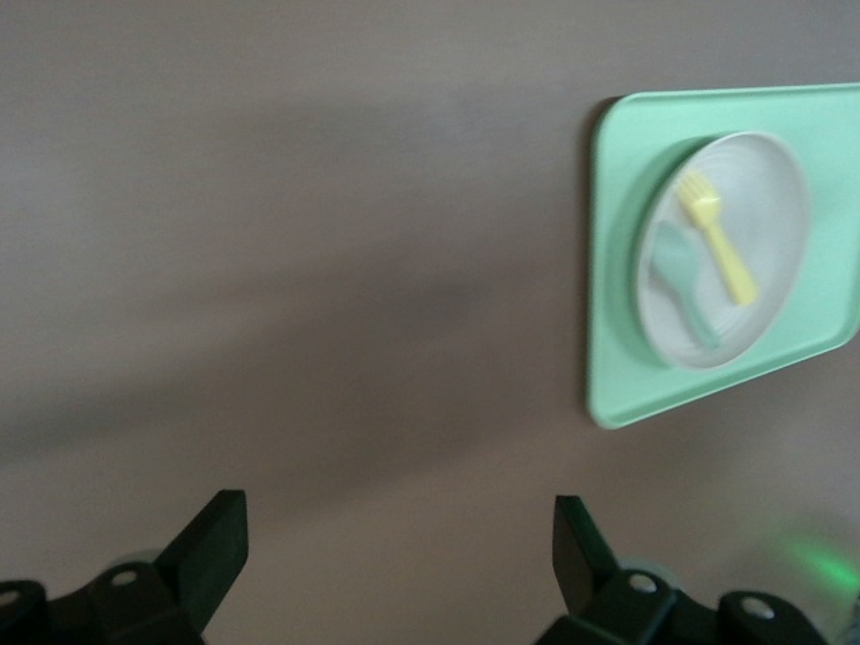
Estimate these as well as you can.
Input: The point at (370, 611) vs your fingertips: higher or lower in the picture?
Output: In the picture, the point at (370, 611) appears lower than the fingertips.
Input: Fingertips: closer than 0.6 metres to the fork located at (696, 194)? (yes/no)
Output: yes
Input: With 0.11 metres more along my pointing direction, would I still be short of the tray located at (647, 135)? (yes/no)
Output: yes
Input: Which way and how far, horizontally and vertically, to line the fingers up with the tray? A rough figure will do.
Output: 0.17 metres right and 0.19 metres up, then it's aligned.
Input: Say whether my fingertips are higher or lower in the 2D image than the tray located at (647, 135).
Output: The fingertips are lower in the 2D image.
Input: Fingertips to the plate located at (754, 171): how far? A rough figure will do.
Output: roughly 0.45 metres
